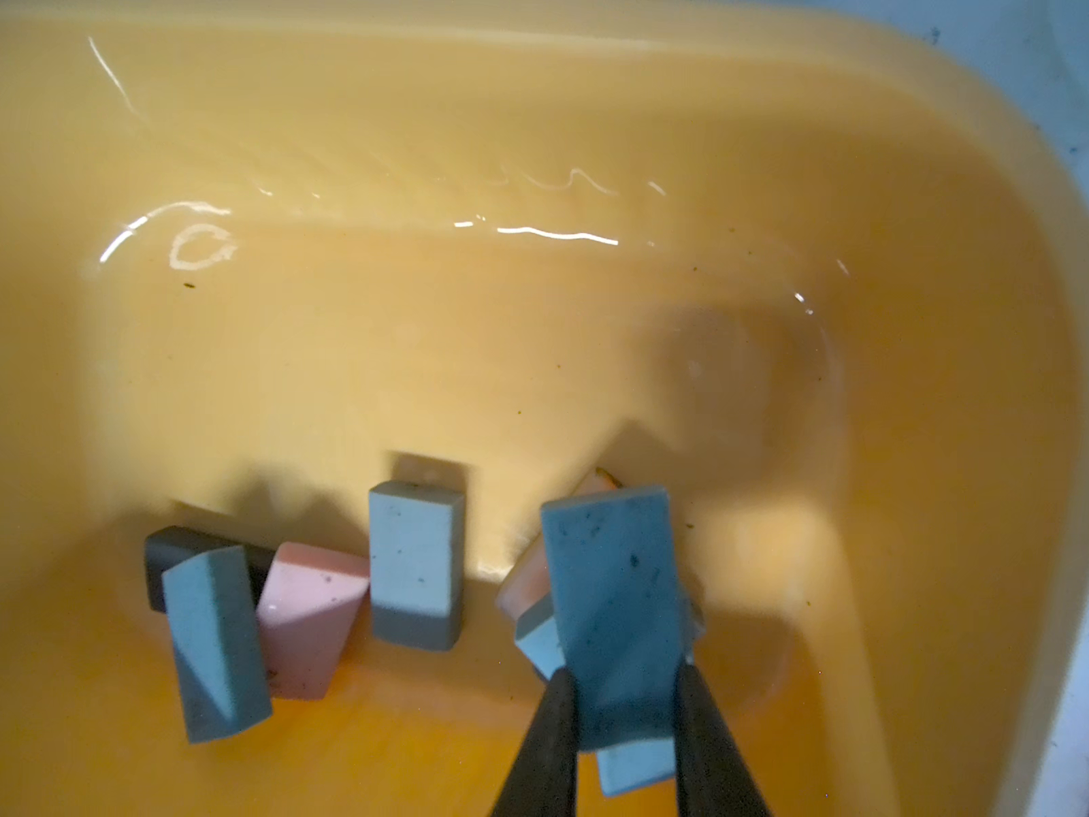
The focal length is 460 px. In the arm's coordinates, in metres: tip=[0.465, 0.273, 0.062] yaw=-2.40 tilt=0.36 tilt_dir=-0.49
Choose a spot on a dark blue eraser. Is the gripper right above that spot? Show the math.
Dark blue eraser: pixel (610, 587)
Where the gripper would land: (615, 683)
Gap right in the image ≈ 0.000 m
Gap up in the image ≈ 0.023 m
Image right, in the arm's axes = (cos(yaw), sin(yaw)) = (cos(-2.40), sin(-2.40)) = (-0.737, -0.675)
Image up, in the arm's axes = (-sin(yaw), cos(yaw)) = (0.675, -0.737)
Move = gap right × image right + gap up × image up = 0.000 × (-0.737, -0.675) + 0.023 × (0.675, -0.737) = (0.016, -0.017) m
New position = tip + move = (0.465, 0.273) + (0.016, -0.017) = (0.481, 0.256) m
Distance to move = √(0.016² + (-0.017)²) = 0.023 m
Lined up (within 0.02 m)? 0.023 ≥ 0.02, so no
